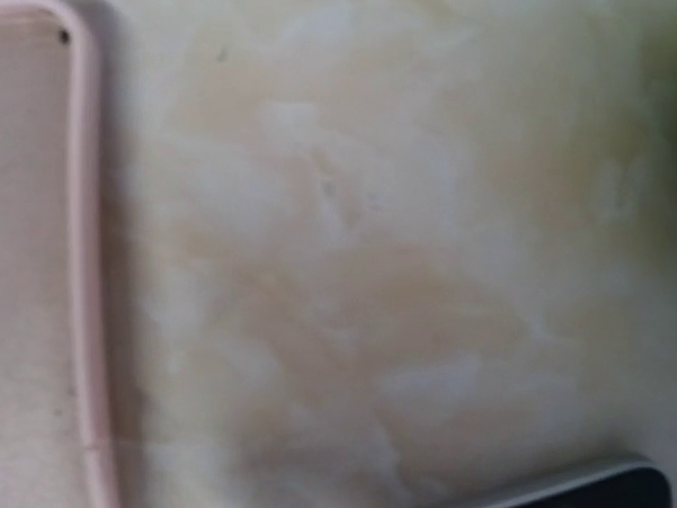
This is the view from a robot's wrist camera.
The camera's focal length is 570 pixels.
Query: i need the depth for the surface at 353,229
Reply in plain English.
Result: Looking through the camera, the surface at 353,229 is about 12.1 cm away.
Query: At what distance from the camera does the surface at 397,14 appear? Reply in plain English.
Result: Relative to the camera, the surface at 397,14 sits at a depth of 12.2 cm.
Query: Can you tell how far the surface at 603,310 is from the camera? Reply in plain English.
Result: From the lens, the surface at 603,310 is about 12.9 cm away.
Query: How far does the camera sit from the surface at 287,78? Reply in plain English.
Result: The surface at 287,78 has a depth from the camera of 11.9 cm.
Query: distance from camera to the surface at 94,330? Reply in plain English.
Result: From the lens, the surface at 94,330 is about 11.5 cm away.
